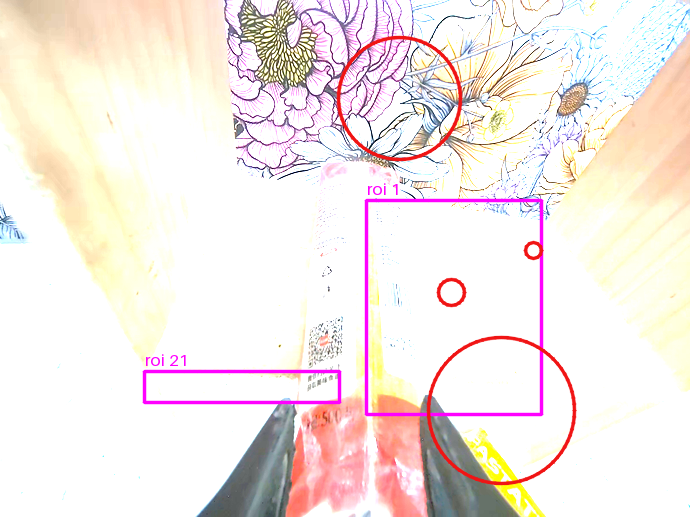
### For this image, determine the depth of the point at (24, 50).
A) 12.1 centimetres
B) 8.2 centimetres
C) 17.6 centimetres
B

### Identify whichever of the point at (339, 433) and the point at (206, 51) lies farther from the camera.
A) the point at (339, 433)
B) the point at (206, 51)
B

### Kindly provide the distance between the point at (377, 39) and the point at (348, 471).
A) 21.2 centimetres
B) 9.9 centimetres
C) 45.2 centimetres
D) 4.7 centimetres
C

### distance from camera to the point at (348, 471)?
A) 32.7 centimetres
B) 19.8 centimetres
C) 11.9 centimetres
C

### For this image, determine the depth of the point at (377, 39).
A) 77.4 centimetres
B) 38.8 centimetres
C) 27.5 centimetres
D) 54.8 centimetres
B

